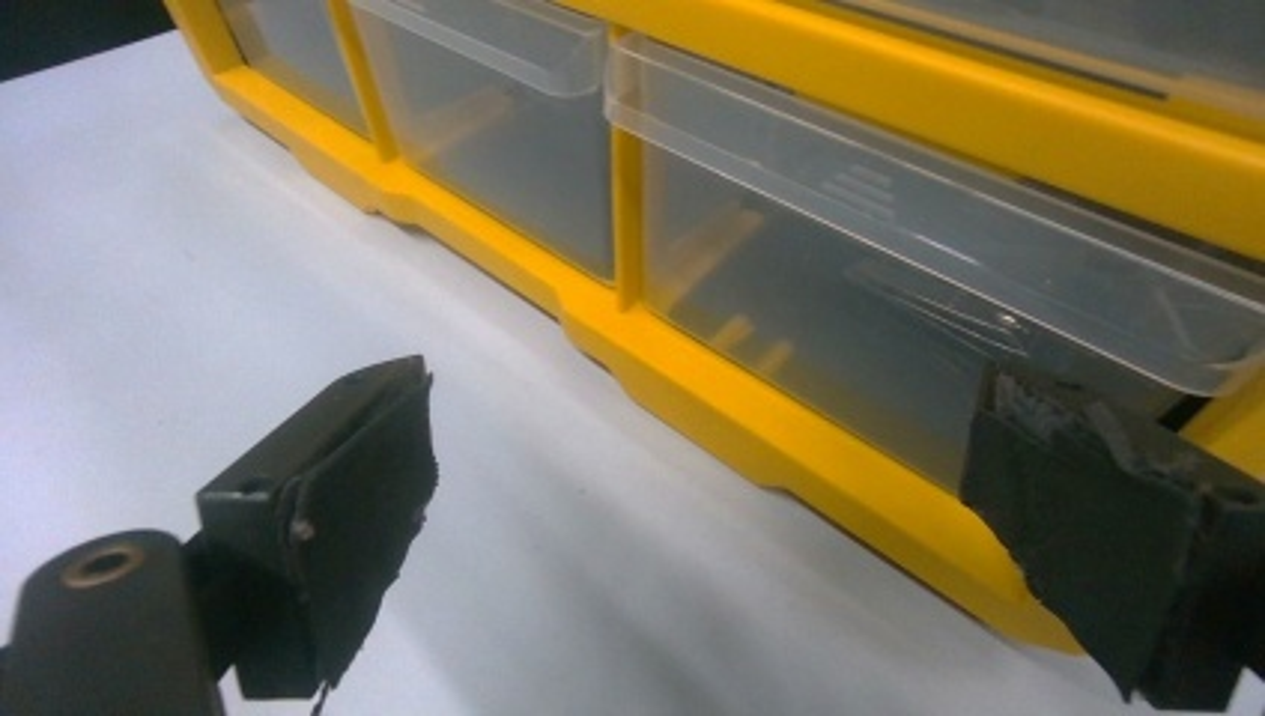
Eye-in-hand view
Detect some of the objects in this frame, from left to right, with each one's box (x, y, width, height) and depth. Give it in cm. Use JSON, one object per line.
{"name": "yellow drawer organizer", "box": [167, 0, 1098, 650], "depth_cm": 16.2}
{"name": "clear plastic drawer", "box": [218, 0, 149, 137], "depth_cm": 24.7}
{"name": "clear plastic drawer", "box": [355, 0, 260, 280], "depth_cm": 17.8}
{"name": "clear plastic drawer", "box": [606, 36, 659, 447], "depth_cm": 12.6}

